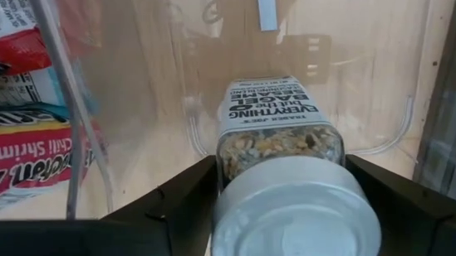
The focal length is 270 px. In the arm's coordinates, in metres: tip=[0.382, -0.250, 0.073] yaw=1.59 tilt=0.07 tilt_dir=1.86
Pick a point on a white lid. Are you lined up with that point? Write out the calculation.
White lid: at (296, 220)
Where the gripper would land: (279, 164)
Error right in the picture ≈ -0.003 m
Error up in the picture ≈ 0.009 m, after correcting for the viewing angle (in raw pixels, the point is below the landing spot)
Picture right, in the arm's axes = (cos(yaw), sin(yaw)) = (cos(1.59), sin(1.59)) = (-0.019, 1.000)
Picture up, in the arm's axes = (-sin(yaw), cos(yaw)) = (-1.000, -0.019)
Move = error right · picture right + error up · picture up = -0.003 · (-0.019, 1.000) + 0.009 · (-1.000, -0.019) = (-0.009, -0.003) m
Target = tip + move = (0.382, -0.250) + (-0.009, -0.003) = (0.373, -0.253) m
Length of the move = √((-0.009)² + (-0.003)²) = 0.009 m
Lined up (within 0.02 m)? 0.009 < 0.02, so yes
